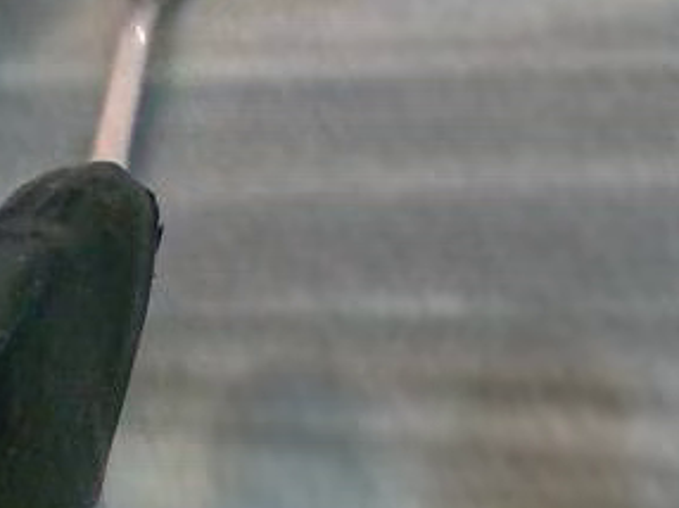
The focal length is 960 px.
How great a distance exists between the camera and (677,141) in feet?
0.50

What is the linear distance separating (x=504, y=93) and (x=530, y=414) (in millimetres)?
59

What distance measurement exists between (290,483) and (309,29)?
0.274ft

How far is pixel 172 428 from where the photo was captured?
0.396 feet

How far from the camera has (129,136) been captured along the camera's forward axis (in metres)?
0.15

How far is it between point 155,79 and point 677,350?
9.1 centimetres

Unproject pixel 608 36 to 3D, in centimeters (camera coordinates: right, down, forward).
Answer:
(4.8, -3.8, 16.7)

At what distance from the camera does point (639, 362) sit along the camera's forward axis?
0.413 feet

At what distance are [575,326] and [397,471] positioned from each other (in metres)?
0.03

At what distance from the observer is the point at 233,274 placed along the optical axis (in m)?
0.14

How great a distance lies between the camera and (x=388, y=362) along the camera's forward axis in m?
0.13

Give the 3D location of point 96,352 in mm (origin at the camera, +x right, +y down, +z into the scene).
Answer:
(-20, 8, 82)

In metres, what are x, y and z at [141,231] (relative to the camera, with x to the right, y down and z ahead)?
(-0.019, -0.002, 0.094)

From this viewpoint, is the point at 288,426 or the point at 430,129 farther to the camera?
the point at 430,129

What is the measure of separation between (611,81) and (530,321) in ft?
0.17

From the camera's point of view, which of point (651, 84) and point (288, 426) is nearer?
point (288, 426)

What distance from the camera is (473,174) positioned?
0.480 feet

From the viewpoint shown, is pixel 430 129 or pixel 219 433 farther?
pixel 430 129

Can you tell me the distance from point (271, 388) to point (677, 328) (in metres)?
0.06

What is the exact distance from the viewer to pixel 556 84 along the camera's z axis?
159mm

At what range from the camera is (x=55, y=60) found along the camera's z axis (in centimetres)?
16.1
